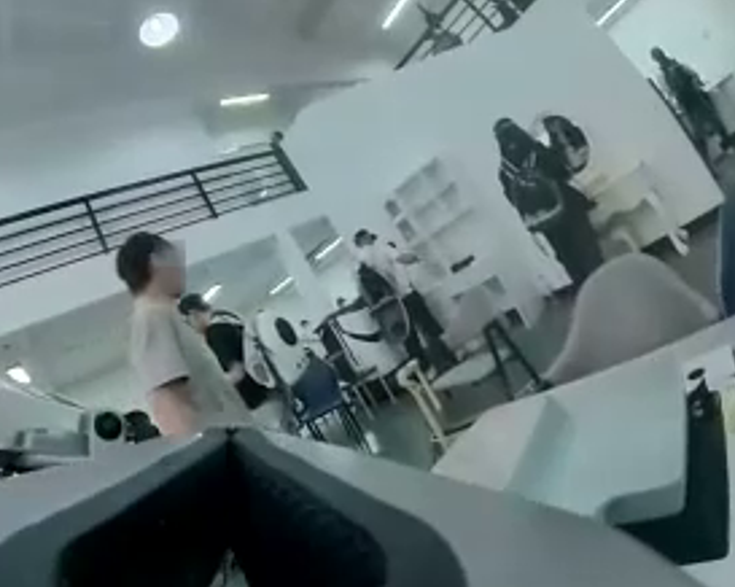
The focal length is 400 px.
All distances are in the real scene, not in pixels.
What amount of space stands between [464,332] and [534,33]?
292.0cm

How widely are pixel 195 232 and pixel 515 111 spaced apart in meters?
3.53

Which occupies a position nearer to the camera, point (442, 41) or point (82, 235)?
point (82, 235)

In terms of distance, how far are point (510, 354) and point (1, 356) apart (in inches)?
162.60

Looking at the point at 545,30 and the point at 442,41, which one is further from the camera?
the point at 442,41

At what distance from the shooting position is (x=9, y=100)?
294.2 centimetres

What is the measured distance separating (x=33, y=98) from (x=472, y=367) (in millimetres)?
4999

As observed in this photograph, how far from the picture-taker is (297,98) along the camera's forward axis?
594.8 centimetres

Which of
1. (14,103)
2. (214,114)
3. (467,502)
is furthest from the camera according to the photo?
(214,114)

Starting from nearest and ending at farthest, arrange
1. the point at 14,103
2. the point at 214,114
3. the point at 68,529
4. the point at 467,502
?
the point at 68,529 < the point at 467,502 < the point at 14,103 < the point at 214,114

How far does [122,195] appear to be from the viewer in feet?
12.55

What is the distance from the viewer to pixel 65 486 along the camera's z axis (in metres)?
0.06

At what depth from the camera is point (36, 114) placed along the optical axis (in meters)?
3.32

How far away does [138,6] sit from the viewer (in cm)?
332.2

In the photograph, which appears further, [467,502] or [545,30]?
[545,30]

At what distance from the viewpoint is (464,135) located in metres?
4.00

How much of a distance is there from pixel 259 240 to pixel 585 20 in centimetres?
404.4

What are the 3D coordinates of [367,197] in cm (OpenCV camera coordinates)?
(2.8, -111.8, 480.3)

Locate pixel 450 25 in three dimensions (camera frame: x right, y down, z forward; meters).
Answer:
(1.373, -3.621, 5.118)

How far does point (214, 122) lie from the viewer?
5.00 meters

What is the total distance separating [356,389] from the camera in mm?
3918

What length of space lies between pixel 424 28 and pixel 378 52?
849 mm

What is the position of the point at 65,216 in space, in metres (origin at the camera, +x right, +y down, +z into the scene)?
(-3.053, -0.732, 3.332)
